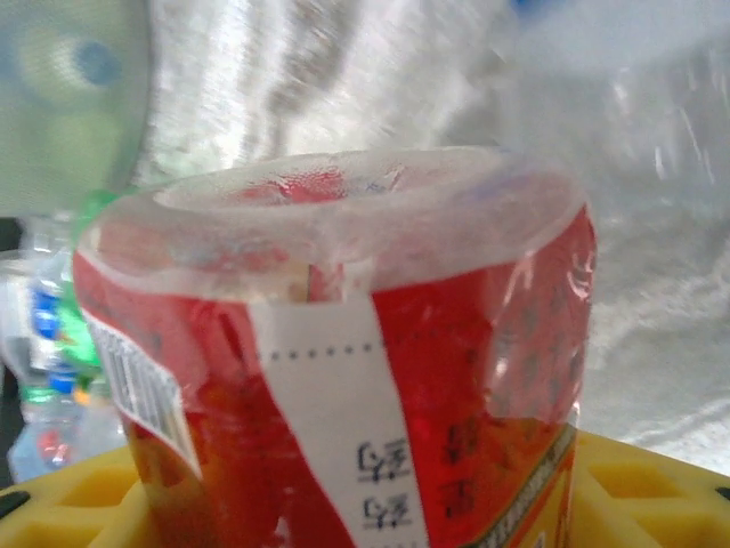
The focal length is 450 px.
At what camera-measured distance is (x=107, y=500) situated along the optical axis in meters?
0.07

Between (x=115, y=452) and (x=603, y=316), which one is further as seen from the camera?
(x=603, y=316)

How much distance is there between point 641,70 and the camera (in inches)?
5.07

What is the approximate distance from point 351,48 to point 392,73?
0.03 meters

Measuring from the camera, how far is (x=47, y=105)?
0.25 metres

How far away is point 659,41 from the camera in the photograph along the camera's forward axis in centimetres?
12.6

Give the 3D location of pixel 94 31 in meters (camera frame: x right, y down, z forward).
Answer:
(-0.159, -0.142, 0.258)

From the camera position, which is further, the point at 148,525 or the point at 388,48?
the point at 388,48

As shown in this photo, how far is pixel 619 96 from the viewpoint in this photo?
0.13m

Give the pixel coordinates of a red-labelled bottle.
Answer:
[342, 343]

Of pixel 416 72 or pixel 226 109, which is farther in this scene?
pixel 226 109

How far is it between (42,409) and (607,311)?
1.291 feet

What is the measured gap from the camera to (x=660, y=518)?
0.06m

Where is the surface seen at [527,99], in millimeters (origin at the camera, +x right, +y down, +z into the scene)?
(54, -59, 149)

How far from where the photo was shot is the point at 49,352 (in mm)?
358

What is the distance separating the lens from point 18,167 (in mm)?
261

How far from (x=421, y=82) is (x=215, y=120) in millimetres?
136

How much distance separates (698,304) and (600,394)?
40 millimetres
